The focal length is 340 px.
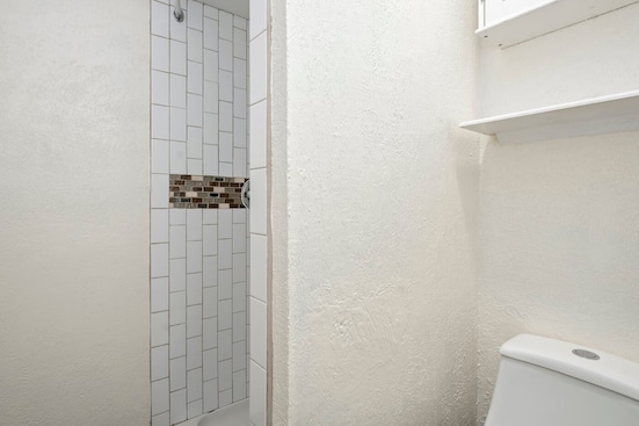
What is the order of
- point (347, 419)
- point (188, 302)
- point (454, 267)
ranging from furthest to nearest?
point (188, 302) → point (454, 267) → point (347, 419)

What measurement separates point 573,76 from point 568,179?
274mm

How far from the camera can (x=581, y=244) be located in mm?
909

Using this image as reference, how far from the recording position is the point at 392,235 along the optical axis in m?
0.87

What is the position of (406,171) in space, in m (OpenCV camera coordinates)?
(0.22, -0.11, 0.89)

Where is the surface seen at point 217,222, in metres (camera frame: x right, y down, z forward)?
(-0.51, 0.04, 1.71)

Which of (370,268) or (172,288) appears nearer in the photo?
(370,268)

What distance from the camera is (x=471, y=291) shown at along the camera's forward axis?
43.5 inches

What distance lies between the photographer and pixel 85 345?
4.44 feet

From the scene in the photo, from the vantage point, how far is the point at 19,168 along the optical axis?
1.20m

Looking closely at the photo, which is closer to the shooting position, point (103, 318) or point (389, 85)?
point (389, 85)

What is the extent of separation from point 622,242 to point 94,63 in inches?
71.0

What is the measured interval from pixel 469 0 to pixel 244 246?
1432mm

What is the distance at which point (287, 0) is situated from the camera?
68cm

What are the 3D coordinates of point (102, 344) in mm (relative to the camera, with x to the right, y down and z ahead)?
(-871, 524, 1392)

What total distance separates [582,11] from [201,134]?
1452mm

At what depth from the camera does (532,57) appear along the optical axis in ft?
3.24

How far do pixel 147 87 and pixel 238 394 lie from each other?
5.14 feet

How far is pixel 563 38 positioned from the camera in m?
0.93

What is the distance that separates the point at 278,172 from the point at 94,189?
1.02 metres

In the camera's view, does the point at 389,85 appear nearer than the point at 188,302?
Yes

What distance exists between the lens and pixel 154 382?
1.54 metres

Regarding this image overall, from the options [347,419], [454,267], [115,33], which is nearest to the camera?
[347,419]
